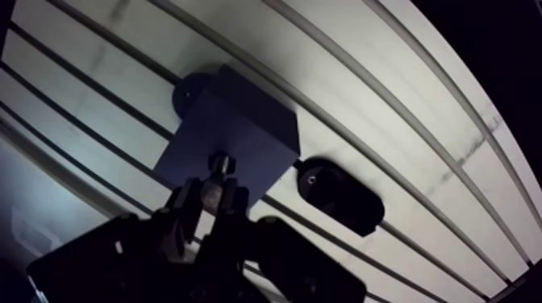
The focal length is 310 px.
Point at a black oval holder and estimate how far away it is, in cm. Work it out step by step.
Pixel: (339, 195)
Opposite edges: (325, 213), (351, 174)
Size in the image = sqrt((351 - 325)^2 + (213 - 174)^2) = 47 px
Real size: about 4.6 cm
Distance = focal length * real size / size in the image = 310 * 4.6 / 47 = 30.3 cm
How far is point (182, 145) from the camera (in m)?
0.20
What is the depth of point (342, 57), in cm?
23.9
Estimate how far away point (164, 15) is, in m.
0.22
